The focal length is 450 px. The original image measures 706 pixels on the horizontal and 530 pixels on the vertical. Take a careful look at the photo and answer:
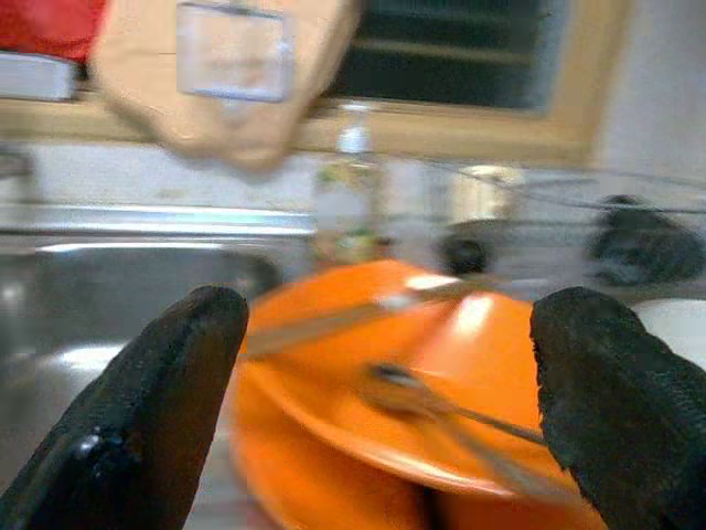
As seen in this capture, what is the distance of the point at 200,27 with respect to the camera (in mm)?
502

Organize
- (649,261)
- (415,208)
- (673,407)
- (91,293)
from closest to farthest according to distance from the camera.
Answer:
(673,407)
(649,261)
(91,293)
(415,208)

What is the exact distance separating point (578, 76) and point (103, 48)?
649mm

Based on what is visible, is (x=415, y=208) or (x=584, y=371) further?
(x=415, y=208)

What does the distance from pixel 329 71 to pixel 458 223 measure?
0.880ft

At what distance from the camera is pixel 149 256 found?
53.1 cm

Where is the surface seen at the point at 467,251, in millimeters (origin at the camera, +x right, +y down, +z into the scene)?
(111, -10, 429)

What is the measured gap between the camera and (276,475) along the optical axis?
206 mm

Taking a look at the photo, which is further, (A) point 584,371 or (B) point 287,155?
(B) point 287,155

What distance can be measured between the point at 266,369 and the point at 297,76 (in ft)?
1.51

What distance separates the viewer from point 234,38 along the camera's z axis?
1.687 feet

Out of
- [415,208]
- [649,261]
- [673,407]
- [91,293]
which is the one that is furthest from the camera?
[415,208]

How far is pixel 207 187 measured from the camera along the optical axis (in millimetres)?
603

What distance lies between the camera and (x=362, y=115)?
19.54 inches

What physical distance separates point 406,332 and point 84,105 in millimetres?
528

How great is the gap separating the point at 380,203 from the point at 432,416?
12.33 inches

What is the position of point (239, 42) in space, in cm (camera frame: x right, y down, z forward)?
(-13.1, -25.5, 51.7)

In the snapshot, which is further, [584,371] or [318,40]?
[318,40]

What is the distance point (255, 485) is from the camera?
195 millimetres

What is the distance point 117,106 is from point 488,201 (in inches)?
18.73

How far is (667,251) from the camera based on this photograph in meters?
0.45

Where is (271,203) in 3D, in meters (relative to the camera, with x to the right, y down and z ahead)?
(-0.112, -0.080, 0.621)

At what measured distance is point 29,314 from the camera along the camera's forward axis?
50.7 centimetres
